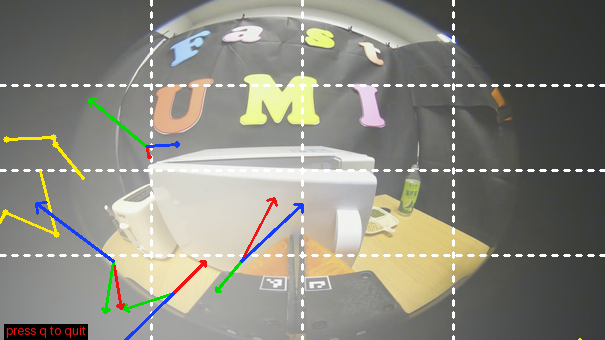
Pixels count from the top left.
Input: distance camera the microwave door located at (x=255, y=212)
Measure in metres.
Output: The camera's distance to the microwave door located at (x=255, y=212) comes out to 0.135 meters.
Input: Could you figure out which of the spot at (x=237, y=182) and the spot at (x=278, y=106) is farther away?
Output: Between the spot at (x=237, y=182) and the spot at (x=278, y=106), the object deeper in the scene is the spot at (x=278, y=106).
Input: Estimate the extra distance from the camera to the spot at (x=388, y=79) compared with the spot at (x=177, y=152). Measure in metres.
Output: From the camera, the spot at (x=388, y=79) is more distant than the spot at (x=177, y=152) by 0.199 meters.
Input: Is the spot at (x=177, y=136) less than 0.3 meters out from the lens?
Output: No
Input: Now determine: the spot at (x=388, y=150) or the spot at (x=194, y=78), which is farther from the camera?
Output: Of the pair the spot at (x=388, y=150) and the spot at (x=194, y=78), the one farther out is the spot at (x=388, y=150).
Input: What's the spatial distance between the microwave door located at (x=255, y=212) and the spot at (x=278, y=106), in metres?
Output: The distance of the microwave door located at (x=255, y=212) from the spot at (x=278, y=106) is about 0.563 meters.
